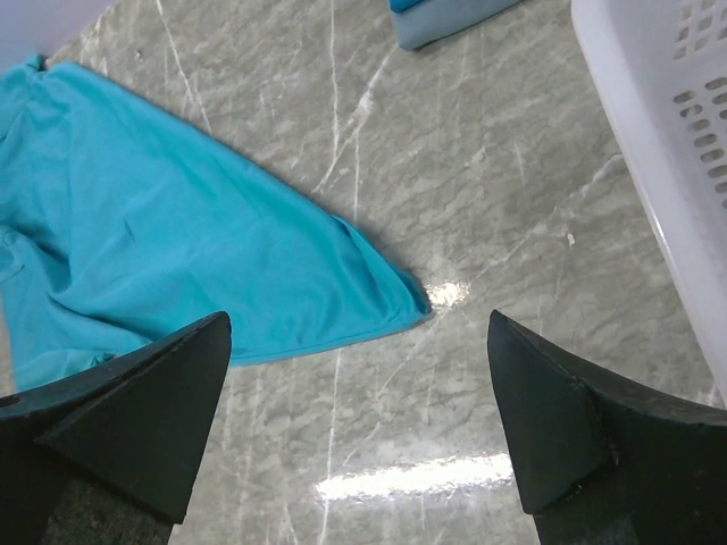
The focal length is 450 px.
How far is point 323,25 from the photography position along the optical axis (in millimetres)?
375

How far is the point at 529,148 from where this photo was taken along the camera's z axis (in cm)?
29.3

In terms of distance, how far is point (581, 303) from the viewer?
0.27 meters

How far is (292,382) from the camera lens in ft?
1.18

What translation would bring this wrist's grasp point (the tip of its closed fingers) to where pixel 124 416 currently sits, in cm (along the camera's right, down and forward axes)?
(-4.3, 1.0, -6.2)

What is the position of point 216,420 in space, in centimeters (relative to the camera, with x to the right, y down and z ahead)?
(-13.7, 13.2, 39.1)

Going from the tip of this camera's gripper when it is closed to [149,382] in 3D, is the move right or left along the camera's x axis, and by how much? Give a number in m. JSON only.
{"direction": "left", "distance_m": 0.043}

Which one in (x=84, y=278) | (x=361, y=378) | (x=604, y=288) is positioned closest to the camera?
(x=604, y=288)

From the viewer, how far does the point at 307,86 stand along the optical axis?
0.38 metres

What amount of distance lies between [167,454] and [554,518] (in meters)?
0.09

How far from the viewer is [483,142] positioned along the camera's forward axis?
30.7 centimetres

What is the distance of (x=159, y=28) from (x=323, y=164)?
0.890ft

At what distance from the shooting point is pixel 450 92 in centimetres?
32.0

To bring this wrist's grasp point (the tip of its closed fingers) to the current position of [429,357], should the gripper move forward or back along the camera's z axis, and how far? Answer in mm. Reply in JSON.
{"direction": "forward", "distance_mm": 162}

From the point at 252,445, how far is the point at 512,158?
303 millimetres

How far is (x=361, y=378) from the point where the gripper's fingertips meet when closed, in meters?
0.19

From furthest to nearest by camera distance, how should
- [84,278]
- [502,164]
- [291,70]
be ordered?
[84,278] > [291,70] > [502,164]

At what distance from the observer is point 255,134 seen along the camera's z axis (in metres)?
0.40

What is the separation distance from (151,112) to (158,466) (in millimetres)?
439

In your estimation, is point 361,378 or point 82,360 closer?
point 361,378

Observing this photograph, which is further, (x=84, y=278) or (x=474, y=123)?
(x=84, y=278)

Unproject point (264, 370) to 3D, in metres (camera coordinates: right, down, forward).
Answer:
(-0.090, 0.084, 0.373)

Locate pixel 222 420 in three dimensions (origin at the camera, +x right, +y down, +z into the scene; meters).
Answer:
(-0.131, 0.131, 0.389)

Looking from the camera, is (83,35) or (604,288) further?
(83,35)

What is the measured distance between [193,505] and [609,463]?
41.9 cm

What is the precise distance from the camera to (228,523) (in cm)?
37.7

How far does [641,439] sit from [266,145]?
377 mm
